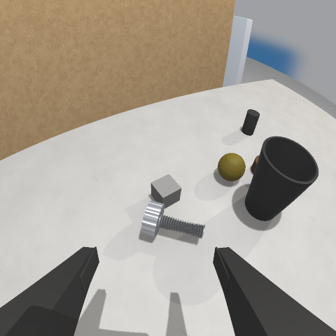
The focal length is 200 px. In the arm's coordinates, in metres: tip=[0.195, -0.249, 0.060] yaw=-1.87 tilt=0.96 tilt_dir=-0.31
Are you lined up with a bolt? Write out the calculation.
Bolt: pixel (166, 222)
Spot straight below the gripper: (156, 287)
Error right in the picture ≈ 0.010 m
Error up in the picture ≈ 0.065 m
Picture right, in the arm's axes = (cos(yaw), sin(yaw)) = (cos(-1.87), sin(-1.87)) = (-0.295, -0.956)
Picture up, in the arm's axes = (-sin(yaw), cos(yaw)) = (0.956, -0.295)
Move = error right × picture right + error up × picture up = 0.010 × (-0.295, -0.956) + 0.065 × (0.956, -0.295) = (0.059, -0.029) m
Target = tip + move = (0.195, -0.249) + (0.059, -0.029) = (0.254, -0.278) m
Distance to move = √(0.059² + (-0.029)²) = 0.066 m
Lined up (within 0.02 m)? 0.066 ≥ 0.02, so no
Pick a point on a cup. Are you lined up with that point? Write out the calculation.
Cup: pixel (275, 185)
Spot straight below the gripper: (156, 287)
Error right in the picture ≈ 0.118 m
Error up in the picture ≈ 0.074 m
Picture right, in the arm's axes = (cos(yaw), sin(yaw)) = (cos(-1.87), sin(-1.87)) = (-0.295, -0.956)
Picture up, in the arm's axes = (-sin(yaw), cos(yaw)) = (0.956, -0.295)
Move = error right × picture right + error up × picture up = 0.118 × (-0.295, -0.956) + 0.074 × (0.956, -0.295) = (0.036, -0.135) m
Target = tip + move = (0.195, -0.249) + (0.036, -0.135) = (0.231, -0.384) m
Distance to move = √(0.036² + (-0.135)²) = 0.140 m
Lined up (within 0.02 m)? 0.140 ≥ 0.02, so no
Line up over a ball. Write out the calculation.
Ball: pixel (231, 166)
Spot straight below the gripper: (156, 287)
Error right in the picture ≈ 0.097 m
Error up in the picture ≈ 0.138 m
Picture right, in the arm's axes = (cos(yaw), sin(yaw)) = (cos(-1.87), sin(-1.87)) = (-0.295, -0.956)
Picture up, in the arm's axes = (-sin(yaw), cos(yaw)) = (0.956, -0.295)
Move = error right × picture right + error up × picture up = 0.097 × (-0.295, -0.956) + 0.138 × (0.956, -0.295) = (0.103, -0.133) m
Target = tip + move = (0.195, -0.249) + (0.103, -0.133) = (0.298, -0.382) m
Distance to move = √(0.103² + (-0.133)²) = 0.168 m
Lined up before the move (within 0.02 m)? 0.168 ≥ 0.02, so no
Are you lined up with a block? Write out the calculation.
Block: pixel (166, 190)
Spot straight below the gripper: (156, 287)
Error right in the picture ≈ 0.011 m
Error up in the picture ≈ 0.105 m
Picture right, in the arm's axes = (cos(yaw), sin(yaw)) = (cos(-1.87), sin(-1.87)) = (-0.295, -0.956)
Picture up, in the arm's axes = (-sin(yaw), cos(yaw)) = (0.956, -0.295)
Move = error right × picture right + error up × picture up = 0.011 × (-0.295, -0.956) + 0.105 × (0.956, -0.295) = (0.097, -0.041) m
Target = tip + move = (0.195, -0.249) + (0.097, -0.041) = (0.292, -0.290) m
Distance to move = √(0.097² + (-0.041)²) = 0.105 m
Lined up (within 0.02 m)? 0.105 ≥ 0.02, so no
